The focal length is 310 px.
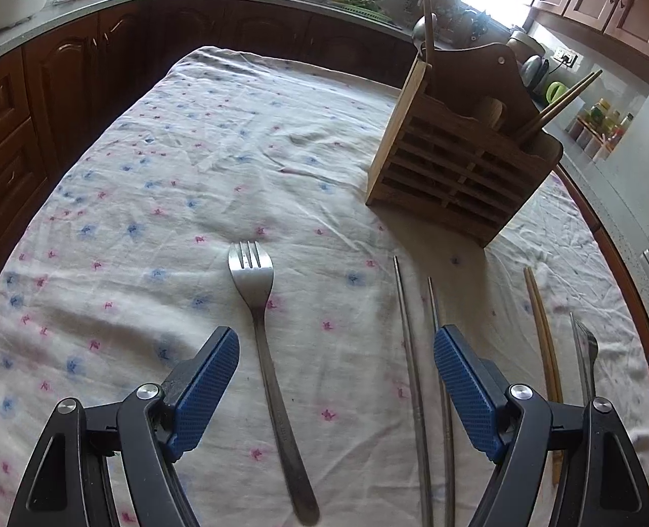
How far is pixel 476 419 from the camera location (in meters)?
0.075

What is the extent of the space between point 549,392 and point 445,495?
14.3 centimetres

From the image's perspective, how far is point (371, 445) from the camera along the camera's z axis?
15.7 cm

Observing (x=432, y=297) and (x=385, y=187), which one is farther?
(x=385, y=187)

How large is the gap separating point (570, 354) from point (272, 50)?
133.0 centimetres

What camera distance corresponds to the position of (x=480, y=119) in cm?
22.8

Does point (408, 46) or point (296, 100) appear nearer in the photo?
point (296, 100)

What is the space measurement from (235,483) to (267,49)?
4.410ft

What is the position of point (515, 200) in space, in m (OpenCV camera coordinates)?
(0.179, -0.057, 0.249)

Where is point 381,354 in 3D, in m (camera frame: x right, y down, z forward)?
(0.037, 0.059, 0.196)

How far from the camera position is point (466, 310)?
23.9cm

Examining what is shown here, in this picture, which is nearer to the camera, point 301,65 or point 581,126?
point 301,65

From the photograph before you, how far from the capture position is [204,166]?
25.3cm

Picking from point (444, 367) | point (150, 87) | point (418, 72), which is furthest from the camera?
point (150, 87)

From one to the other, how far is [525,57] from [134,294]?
1792 millimetres

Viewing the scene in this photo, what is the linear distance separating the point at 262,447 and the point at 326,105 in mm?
404

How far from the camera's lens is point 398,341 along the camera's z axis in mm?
205

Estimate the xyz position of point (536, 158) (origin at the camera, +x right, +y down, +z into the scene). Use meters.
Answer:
(0.183, -0.089, 0.213)

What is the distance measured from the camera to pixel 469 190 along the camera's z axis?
25.4cm

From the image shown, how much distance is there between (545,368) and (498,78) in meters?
0.273

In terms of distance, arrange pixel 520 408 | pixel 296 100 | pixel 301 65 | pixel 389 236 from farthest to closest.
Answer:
pixel 301 65 → pixel 296 100 → pixel 389 236 → pixel 520 408

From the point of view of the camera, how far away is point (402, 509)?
0.442ft

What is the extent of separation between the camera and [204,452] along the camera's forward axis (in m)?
0.131
